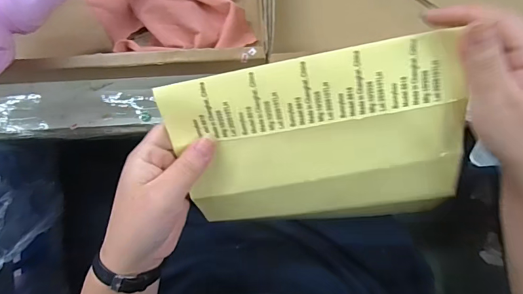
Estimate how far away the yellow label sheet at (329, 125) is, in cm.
29.0
